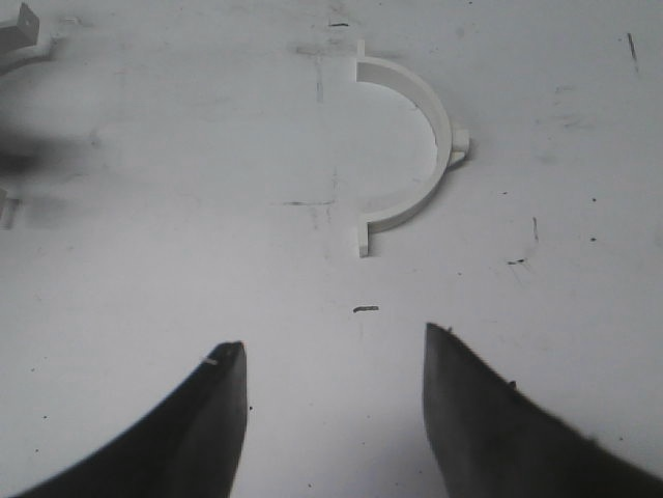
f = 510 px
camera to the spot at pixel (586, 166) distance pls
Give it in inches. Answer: 13.3 inches
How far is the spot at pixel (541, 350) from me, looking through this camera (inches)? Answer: 11.8 inches
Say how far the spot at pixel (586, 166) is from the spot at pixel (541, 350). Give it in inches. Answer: 5.0 inches
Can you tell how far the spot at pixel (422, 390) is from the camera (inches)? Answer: 11.5 inches
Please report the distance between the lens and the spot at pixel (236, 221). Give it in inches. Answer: 13.1 inches
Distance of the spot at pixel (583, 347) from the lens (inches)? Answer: 11.7 inches
